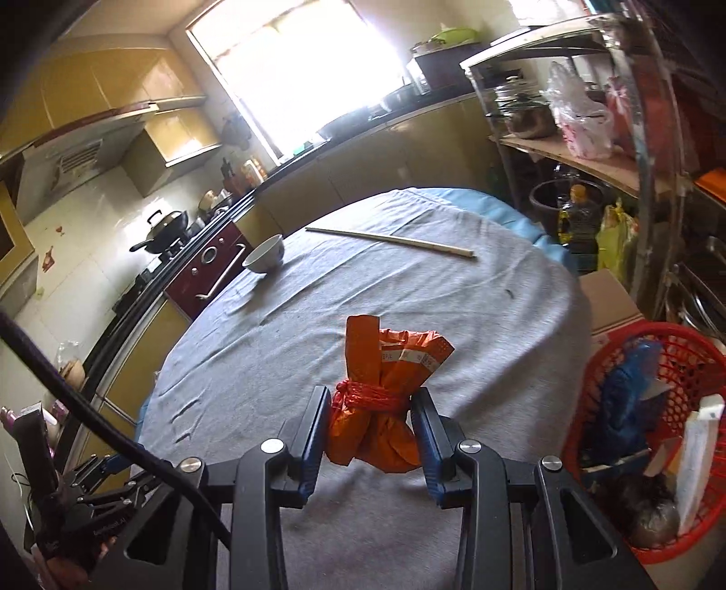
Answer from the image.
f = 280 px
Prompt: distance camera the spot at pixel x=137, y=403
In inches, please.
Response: 22.1 in from the camera.

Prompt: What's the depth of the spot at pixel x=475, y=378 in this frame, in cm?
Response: Maybe 20.4 cm.

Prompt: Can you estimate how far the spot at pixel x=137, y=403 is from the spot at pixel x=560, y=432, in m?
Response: They're about 0.896 m apart.

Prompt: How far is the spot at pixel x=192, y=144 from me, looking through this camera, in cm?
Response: That's 132.3 cm.

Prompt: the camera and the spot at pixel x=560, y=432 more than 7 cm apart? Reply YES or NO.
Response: YES

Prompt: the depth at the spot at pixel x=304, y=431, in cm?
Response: Roughly 8.4 cm.

